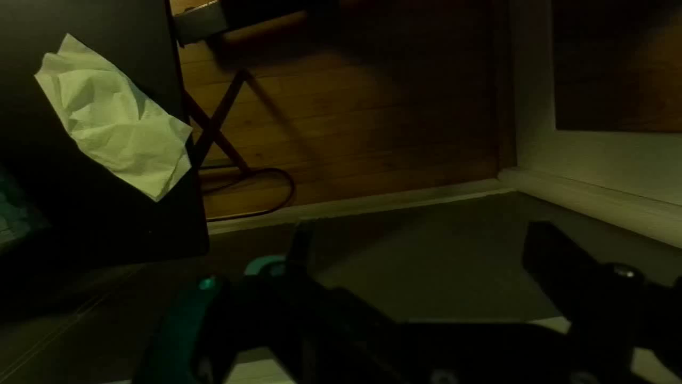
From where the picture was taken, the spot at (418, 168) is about 1186 millimetres away.
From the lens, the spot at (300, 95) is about 1131 millimetres away.
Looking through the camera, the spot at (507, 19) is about 1113 millimetres away.
